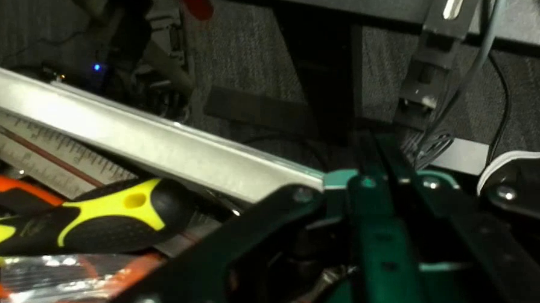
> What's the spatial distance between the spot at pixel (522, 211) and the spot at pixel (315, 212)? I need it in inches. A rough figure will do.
2
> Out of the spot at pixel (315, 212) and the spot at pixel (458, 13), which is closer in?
spot at pixel (315, 212)
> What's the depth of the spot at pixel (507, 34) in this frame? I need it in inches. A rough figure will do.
9
